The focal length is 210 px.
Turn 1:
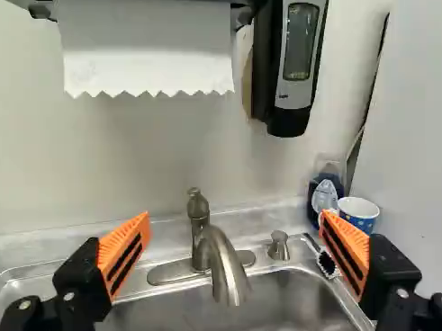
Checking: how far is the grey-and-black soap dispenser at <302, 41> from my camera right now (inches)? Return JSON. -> {"estimate_in": 14.8}
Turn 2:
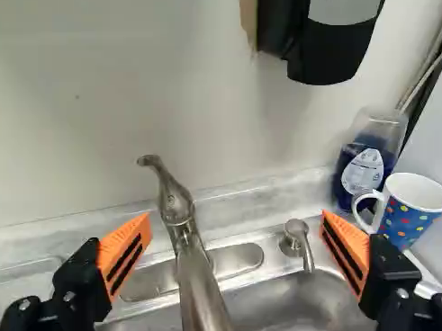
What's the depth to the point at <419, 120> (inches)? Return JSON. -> {"estimate_in": 13.4}
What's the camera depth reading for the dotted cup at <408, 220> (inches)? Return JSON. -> {"estimate_in": 12.3}
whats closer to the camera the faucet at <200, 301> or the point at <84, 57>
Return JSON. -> {"estimate": "faucet at <200, 301>"}
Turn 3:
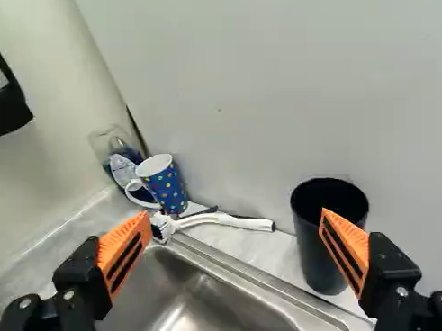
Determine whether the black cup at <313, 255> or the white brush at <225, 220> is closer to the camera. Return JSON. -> {"estimate": "black cup"}
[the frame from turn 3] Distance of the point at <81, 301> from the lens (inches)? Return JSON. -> {"estimate_in": 4.1}
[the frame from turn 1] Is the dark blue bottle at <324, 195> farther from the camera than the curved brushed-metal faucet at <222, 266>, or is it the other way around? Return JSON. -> {"estimate": "dark blue bottle"}
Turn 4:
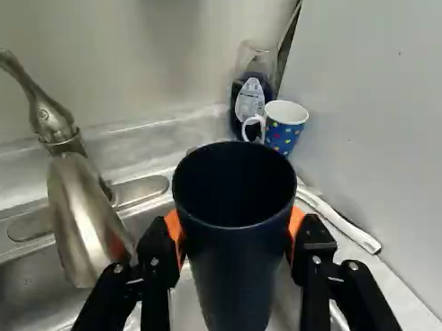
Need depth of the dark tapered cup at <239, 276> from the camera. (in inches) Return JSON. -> {"estimate_in": 5.0}
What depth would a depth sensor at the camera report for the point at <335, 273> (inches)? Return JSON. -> {"estimate_in": 4.5}
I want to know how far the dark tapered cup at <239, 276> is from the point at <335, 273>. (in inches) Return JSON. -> {"estimate_in": 2.1}
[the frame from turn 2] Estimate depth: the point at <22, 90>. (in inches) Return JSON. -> {"estimate_in": 10.6}
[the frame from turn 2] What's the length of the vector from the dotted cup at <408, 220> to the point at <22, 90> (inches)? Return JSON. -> {"estimate_in": 22.1}
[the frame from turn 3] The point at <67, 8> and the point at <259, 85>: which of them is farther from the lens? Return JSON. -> {"estimate": "point at <67, 8>"}
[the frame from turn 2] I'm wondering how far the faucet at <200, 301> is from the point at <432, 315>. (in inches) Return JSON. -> {"estimate_in": 5.7}
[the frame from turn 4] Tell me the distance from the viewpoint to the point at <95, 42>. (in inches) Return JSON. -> {"estimate_in": 13.2}
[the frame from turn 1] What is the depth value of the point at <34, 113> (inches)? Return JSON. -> {"estimate_in": 17.0}
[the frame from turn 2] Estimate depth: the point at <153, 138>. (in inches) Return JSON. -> {"estimate_in": 13.6}
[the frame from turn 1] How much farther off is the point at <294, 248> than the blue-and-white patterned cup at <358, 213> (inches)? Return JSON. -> {"estimate_in": 3.7}
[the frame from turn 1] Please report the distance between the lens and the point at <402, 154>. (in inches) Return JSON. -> {"estimate_in": 16.4}
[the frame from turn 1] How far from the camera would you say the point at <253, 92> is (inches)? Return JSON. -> {"estimate_in": 19.0}
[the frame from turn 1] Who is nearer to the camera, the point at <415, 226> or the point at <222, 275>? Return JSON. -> {"estimate": "point at <222, 275>"}
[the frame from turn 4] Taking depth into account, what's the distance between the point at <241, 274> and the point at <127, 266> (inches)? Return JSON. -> {"estimate_in": 2.6}
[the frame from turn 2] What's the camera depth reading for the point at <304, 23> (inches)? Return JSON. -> {"estimate_in": 8.1}
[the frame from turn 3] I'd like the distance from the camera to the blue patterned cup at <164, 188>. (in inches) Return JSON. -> {"estimate_in": 19.6}
